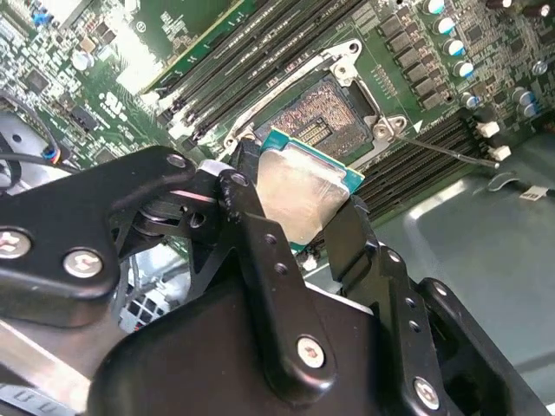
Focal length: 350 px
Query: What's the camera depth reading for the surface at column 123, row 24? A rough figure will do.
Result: 19 centimeters
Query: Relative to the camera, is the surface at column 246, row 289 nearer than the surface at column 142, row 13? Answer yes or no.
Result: yes
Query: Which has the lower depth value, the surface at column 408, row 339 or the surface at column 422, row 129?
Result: the surface at column 408, row 339
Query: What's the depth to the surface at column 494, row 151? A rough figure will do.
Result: 21 centimeters
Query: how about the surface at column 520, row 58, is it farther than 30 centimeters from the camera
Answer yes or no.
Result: no
